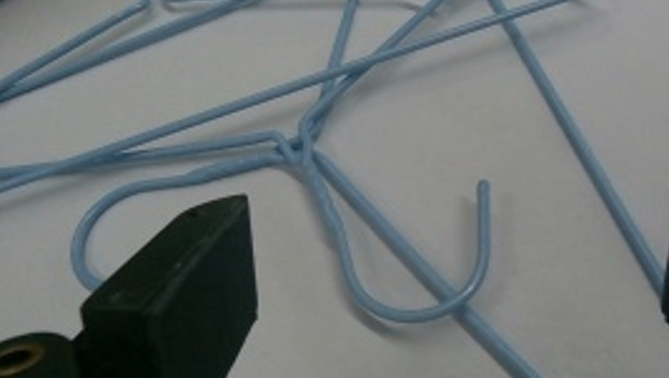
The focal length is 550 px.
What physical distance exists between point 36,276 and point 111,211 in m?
0.035

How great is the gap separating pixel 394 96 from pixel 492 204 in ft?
0.223

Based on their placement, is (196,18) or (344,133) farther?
(196,18)

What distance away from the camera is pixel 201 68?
0.270 meters

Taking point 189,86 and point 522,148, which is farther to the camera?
point 189,86

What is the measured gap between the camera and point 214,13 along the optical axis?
0.953 feet

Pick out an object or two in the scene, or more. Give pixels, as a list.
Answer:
- hangers (311, 121)

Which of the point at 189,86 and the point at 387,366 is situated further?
the point at 189,86

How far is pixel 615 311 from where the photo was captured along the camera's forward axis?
0.167 meters

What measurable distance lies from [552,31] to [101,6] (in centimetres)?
23.6

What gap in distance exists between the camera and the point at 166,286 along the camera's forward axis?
0.239ft

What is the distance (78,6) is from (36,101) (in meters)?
0.068

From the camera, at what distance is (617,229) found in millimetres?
182

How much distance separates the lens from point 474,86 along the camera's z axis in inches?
9.09

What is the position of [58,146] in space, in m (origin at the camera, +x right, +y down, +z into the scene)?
(-0.120, -0.019, 0.258)

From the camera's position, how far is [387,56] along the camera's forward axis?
24.6 cm

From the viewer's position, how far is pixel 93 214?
231 mm

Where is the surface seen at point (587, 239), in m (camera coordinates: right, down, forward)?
(0.089, 0.018, 0.182)
